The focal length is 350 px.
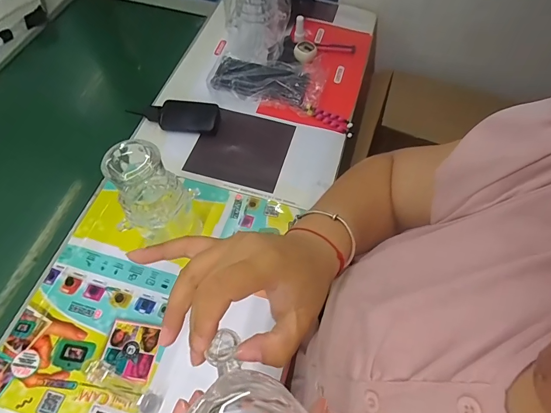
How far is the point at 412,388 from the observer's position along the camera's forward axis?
240 mm

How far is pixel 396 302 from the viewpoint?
261 millimetres

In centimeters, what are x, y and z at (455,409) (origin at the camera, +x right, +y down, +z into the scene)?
(11.3, 12.8, 21.4)

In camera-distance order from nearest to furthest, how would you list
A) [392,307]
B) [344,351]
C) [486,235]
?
[486,235] < [392,307] < [344,351]

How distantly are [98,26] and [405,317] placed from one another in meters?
0.867

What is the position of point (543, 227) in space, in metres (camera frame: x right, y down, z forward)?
(0.165, 0.013, 0.206)

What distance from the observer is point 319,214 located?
32.2cm

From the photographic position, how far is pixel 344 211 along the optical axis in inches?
15.57

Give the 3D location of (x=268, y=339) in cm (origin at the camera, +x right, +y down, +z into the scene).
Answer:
(-0.4, 8.1, 21.4)

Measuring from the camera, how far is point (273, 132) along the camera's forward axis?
1.983ft

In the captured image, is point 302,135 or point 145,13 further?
point 145,13

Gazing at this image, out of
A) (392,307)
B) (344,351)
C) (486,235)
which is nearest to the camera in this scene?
(486,235)

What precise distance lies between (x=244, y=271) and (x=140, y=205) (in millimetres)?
216

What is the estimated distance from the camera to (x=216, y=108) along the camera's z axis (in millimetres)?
591

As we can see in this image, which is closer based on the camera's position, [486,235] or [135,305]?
[486,235]

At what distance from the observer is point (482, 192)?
243mm

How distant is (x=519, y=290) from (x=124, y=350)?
0.414m

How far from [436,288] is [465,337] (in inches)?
1.39

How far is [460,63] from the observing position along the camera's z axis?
31.70 inches

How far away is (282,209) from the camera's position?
1.693 feet

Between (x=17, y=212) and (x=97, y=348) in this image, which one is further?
(x=17, y=212)

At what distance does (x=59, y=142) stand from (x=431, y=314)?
92.3 centimetres
